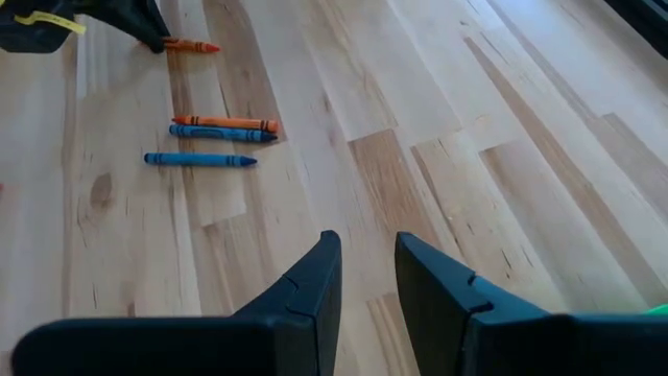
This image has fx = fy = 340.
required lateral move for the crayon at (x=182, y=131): left
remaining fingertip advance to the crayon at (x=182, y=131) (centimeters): 18.3
